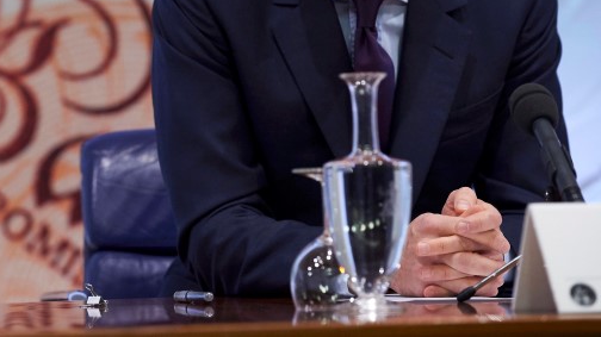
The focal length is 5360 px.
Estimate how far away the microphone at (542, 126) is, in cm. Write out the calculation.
Edges: (527, 83), (560, 202)
Physical span across the view ≈ 11.8 cm
Apparent span = sqrt((560 - 527)^2 + (202 - 83)^2) = 123 px
Depth = focal length * physical span / apparent span = 5360 * 11.8 / 123 = 514.2 cm
